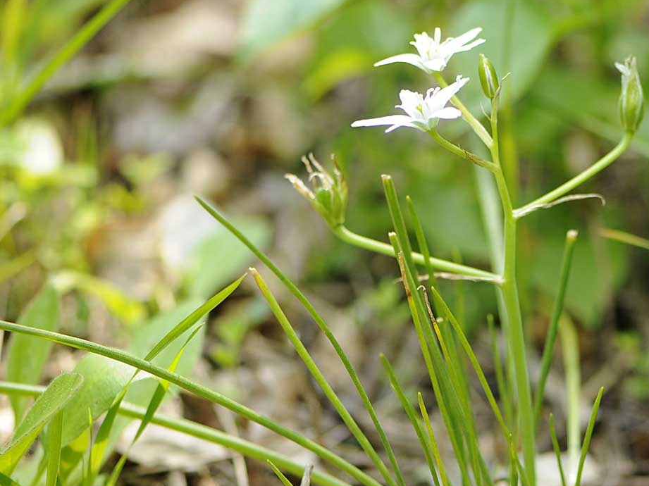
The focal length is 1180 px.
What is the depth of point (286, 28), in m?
0.535
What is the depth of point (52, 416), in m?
0.329
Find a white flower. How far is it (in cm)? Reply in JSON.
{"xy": [420, 108], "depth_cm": 32.3}
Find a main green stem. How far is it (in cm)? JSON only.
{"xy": [517, 365], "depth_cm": 35.8}
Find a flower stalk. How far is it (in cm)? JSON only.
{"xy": [502, 277], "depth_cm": 35.2}
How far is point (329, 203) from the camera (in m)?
0.344
